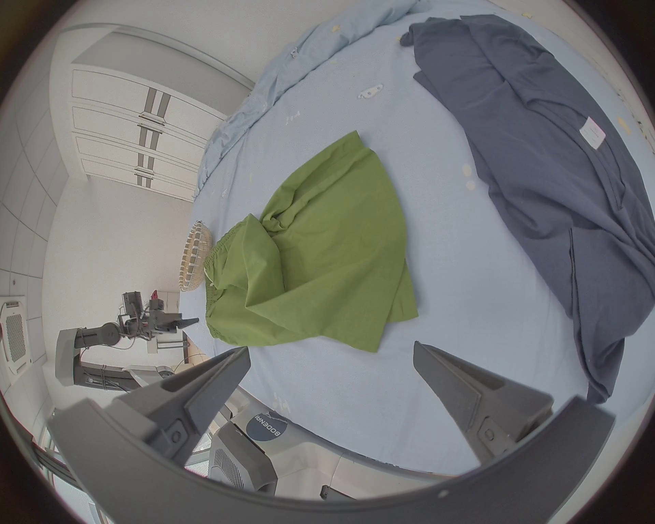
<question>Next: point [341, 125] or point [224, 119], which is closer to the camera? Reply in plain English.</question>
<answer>Point [341, 125], I think.</answer>
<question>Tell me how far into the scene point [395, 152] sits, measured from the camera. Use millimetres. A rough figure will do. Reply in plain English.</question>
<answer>Around 197 mm.</answer>
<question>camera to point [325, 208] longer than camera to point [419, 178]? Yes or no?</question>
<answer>yes</answer>
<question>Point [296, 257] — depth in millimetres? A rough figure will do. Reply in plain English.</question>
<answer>The camera is 269 mm from point [296, 257].</answer>
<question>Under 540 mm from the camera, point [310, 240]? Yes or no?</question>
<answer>yes</answer>
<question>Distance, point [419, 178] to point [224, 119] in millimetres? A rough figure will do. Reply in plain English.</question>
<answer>Just about 1535 mm.</answer>
